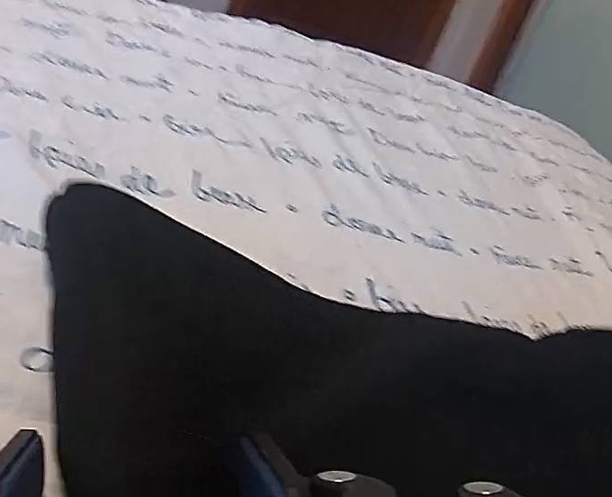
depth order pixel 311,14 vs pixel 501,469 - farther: pixel 311,14
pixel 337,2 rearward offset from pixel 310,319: 89.9 inches
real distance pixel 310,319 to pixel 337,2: 98.0 inches
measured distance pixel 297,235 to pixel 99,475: 7.5 inches
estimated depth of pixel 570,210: 22.2 inches
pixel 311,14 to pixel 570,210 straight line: 84.0 inches
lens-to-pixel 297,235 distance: 12.8 inches
